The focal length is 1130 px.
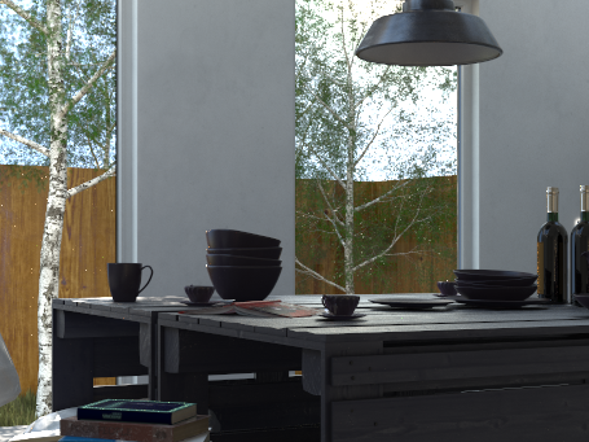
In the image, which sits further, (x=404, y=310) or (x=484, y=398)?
(x=404, y=310)

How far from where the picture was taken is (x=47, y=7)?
4.29 metres

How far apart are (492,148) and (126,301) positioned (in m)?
2.51

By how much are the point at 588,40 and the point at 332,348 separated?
3.92 metres

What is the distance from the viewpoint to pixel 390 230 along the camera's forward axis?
5029mm

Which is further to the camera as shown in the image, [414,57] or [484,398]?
[414,57]

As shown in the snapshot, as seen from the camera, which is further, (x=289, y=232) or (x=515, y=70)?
(x=515, y=70)

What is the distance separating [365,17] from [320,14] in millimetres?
233

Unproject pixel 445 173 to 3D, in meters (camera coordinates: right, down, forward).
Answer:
(0.69, -0.22, 5.19)

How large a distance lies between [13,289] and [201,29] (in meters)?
1.26

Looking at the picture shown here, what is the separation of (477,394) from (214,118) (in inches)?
99.5

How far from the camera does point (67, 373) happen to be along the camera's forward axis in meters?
3.41

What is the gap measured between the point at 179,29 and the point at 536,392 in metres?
2.61

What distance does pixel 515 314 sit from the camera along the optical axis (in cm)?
280

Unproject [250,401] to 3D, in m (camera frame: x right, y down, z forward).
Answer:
(-0.12, 0.45, 2.82)

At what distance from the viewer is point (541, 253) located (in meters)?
3.32

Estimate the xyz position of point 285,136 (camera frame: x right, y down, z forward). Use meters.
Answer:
(-0.04, -0.35, 4.69)

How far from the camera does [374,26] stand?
3246 mm

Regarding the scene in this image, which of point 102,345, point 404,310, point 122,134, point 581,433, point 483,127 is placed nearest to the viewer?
point 581,433

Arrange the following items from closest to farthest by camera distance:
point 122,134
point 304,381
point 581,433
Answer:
point 304,381, point 581,433, point 122,134

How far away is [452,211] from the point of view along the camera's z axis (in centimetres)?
520

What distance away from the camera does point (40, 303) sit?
4.25m

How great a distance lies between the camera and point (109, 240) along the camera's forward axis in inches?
173
